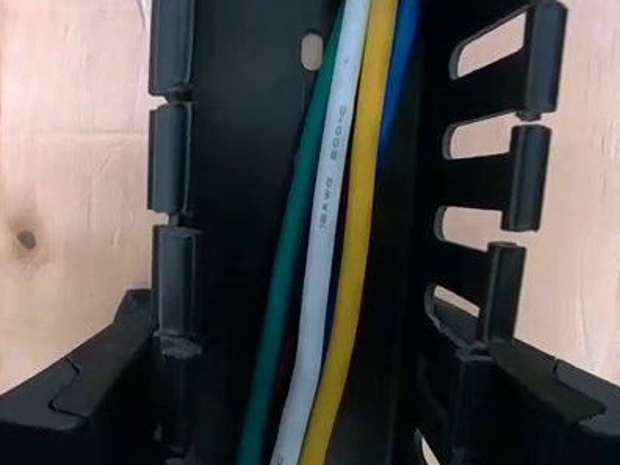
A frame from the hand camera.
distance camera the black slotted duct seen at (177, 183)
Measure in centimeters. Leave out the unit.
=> 6.6
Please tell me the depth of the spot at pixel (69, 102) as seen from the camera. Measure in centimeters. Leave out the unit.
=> 8.3
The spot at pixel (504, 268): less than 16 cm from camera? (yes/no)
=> yes
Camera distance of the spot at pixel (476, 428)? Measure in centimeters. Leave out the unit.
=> 8.1
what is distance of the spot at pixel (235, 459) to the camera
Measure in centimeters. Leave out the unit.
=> 9.7
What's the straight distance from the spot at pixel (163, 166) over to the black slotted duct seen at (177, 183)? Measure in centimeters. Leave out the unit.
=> 0.3
